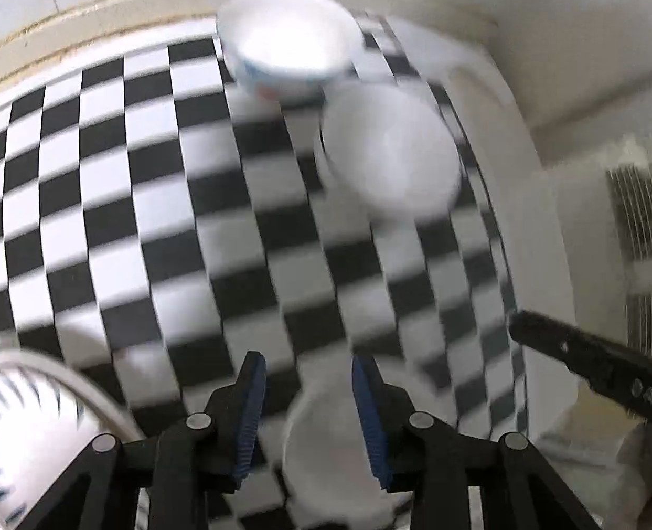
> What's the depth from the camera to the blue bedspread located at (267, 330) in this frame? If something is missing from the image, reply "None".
None
